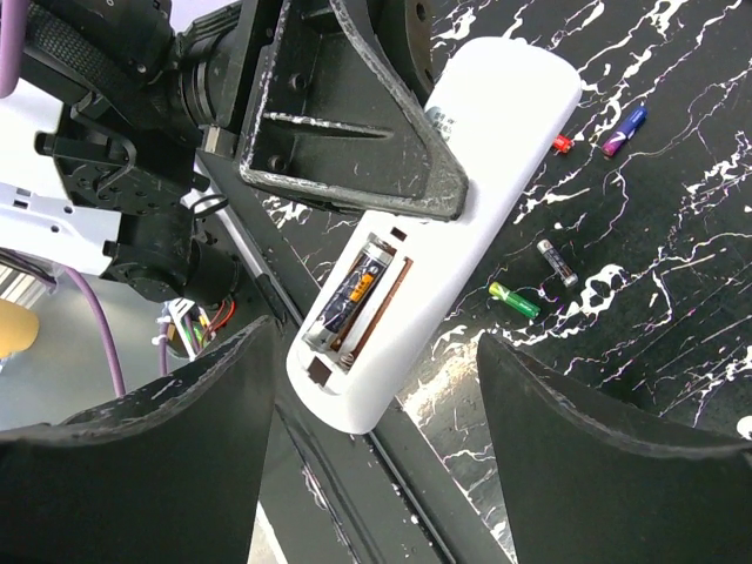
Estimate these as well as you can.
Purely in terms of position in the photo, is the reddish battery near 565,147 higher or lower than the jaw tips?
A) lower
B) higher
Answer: B
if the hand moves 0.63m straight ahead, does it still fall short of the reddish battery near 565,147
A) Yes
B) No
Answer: B
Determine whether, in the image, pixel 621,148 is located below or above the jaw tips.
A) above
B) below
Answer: A
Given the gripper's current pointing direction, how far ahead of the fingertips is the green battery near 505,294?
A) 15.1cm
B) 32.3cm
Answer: A
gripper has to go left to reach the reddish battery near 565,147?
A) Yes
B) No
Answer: B
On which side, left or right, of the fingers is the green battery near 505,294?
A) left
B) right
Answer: B
